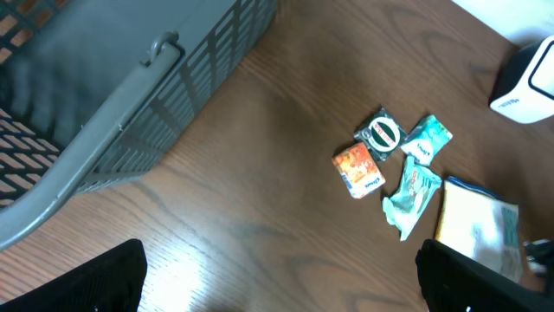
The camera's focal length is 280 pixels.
Q1. How far in front of the end effector tip, along its axis, is the package at (355, 164) in centimetres? Digits only.
A1. 31.1

Q2. Quick one: fingertip distance to the snack bag at (429, 137) in centimetres? Digits only.
A2. 43.7

Q3. Determine whether the package at (355, 164) is positioned to the right of the gripper in the frame. Return a boolean.
A3. True

